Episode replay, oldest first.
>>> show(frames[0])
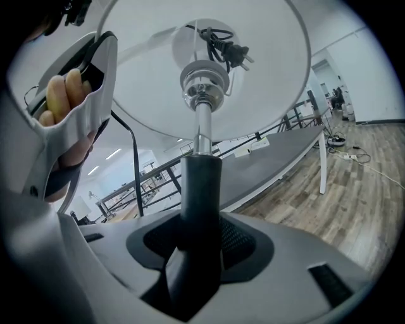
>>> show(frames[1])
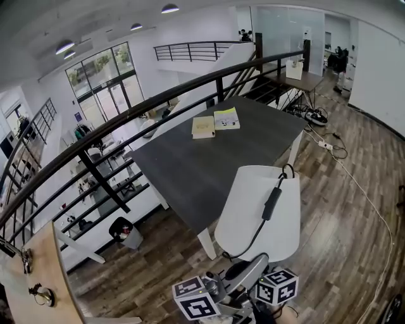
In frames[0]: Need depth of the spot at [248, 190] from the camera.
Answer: approximately 388 mm
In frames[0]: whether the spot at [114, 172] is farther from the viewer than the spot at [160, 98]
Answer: yes
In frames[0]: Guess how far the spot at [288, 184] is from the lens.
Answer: approximately 1122 mm
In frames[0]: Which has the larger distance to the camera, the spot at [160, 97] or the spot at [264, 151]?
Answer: the spot at [264, 151]
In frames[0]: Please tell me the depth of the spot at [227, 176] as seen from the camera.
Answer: approximately 620 mm
